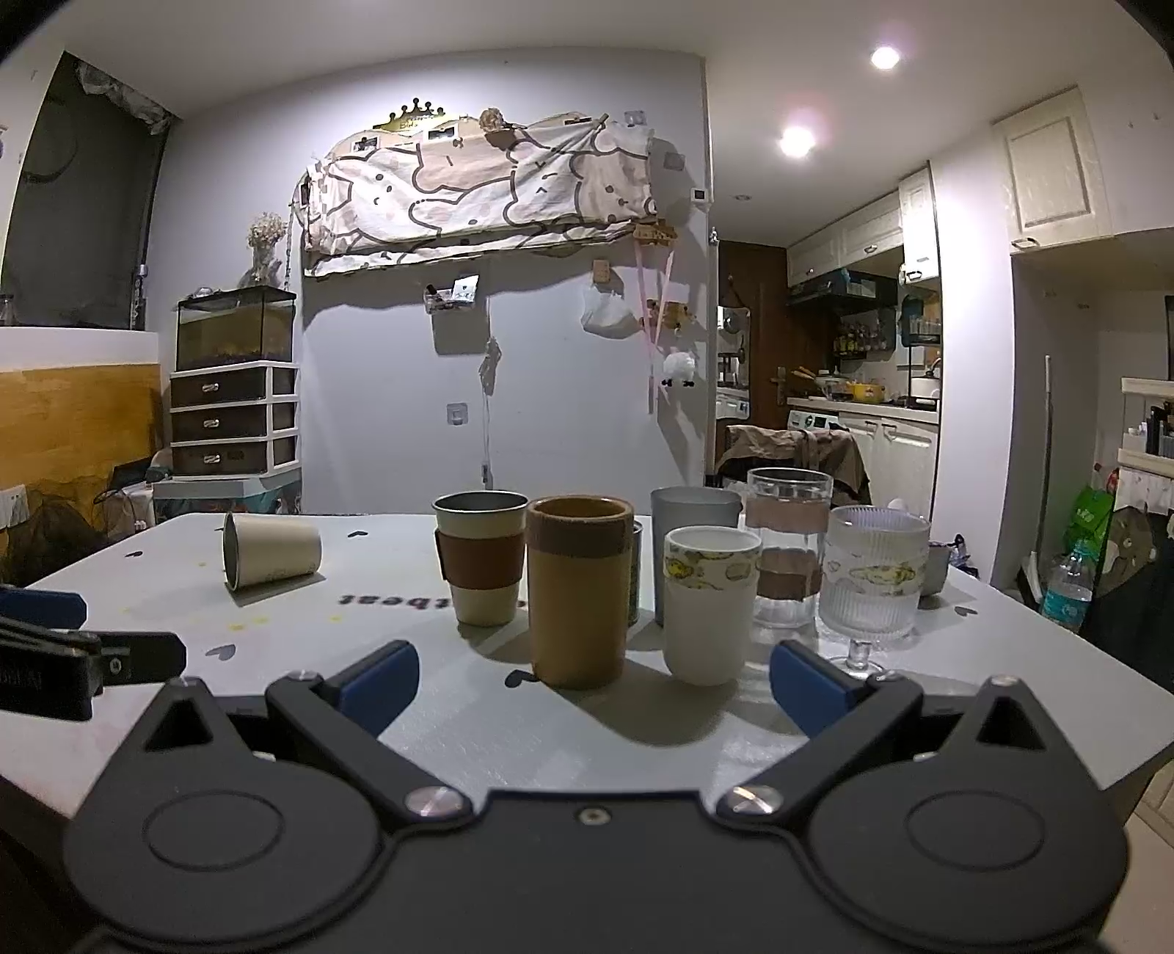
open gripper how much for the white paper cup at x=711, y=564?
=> 5.7 cm
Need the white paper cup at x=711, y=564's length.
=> 10.9 cm
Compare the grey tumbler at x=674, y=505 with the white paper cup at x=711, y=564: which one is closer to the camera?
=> the white paper cup
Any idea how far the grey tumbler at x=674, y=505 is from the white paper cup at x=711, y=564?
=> 10.5 cm
